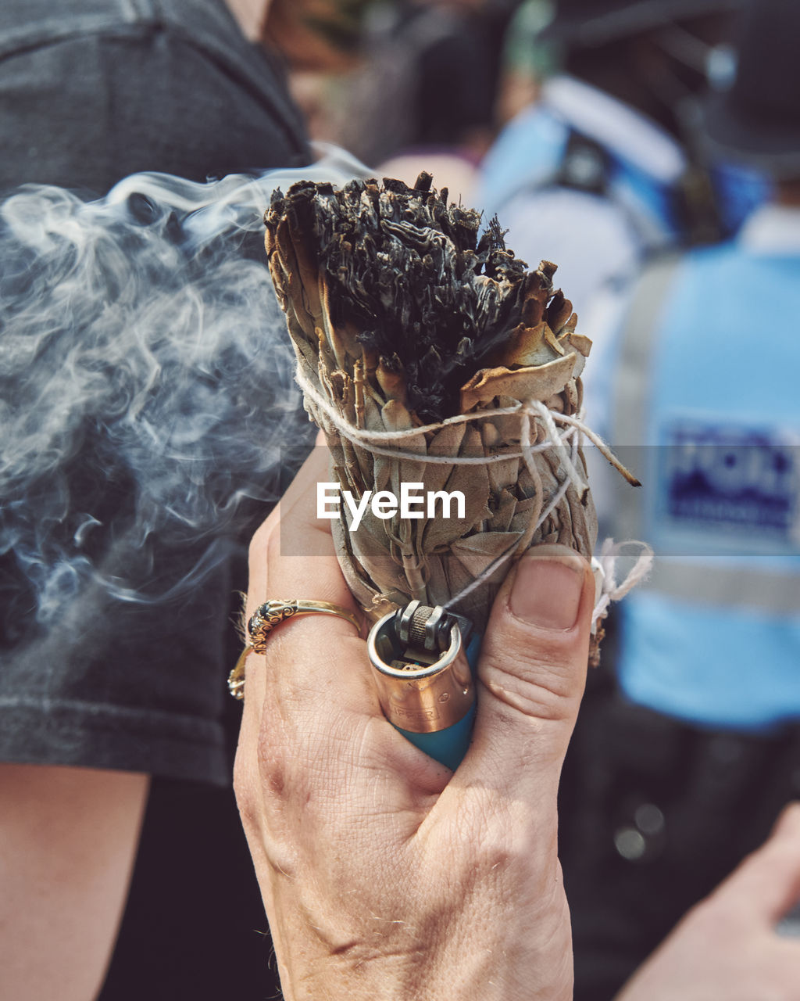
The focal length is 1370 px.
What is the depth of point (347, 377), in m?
0.26
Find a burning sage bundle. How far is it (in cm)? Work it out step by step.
Pixel: (433, 390)
Edge pixels: (361, 182), (485, 622)
Size in the image = sqrt((485 - 361)**2 + (622 - 182)**2) = 457 px
Physical size ~ 8.7 cm
Depth = focal length * physical size / size in the image = 1370 * 8.7 / 457 = 26.1 cm
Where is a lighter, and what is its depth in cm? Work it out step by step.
Pixel: (425, 679)
Edge pixels: (407, 604), (449, 767)
Size in the image = sqrt((449 - 407)**2 + (767 - 604)**2) = 168 px
Physical size ~ 3.4 cm
Depth = focal length * physical size / size in the image = 1370 * 3.4 / 168 = 27.7 cm
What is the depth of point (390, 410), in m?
0.26
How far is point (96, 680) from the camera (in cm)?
33.0
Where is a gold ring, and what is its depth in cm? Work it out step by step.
Pixel: (271, 622)
Edge pixels: (228, 675), (329, 601)
Size in the image = sqrt((329 - 228)**2 + (675 - 601)**2) = 125 px
Physical size ~ 2.7 cm
Depth = focal length * physical size / size in the image = 1370 * 2.7 / 125 = 29.6 cm
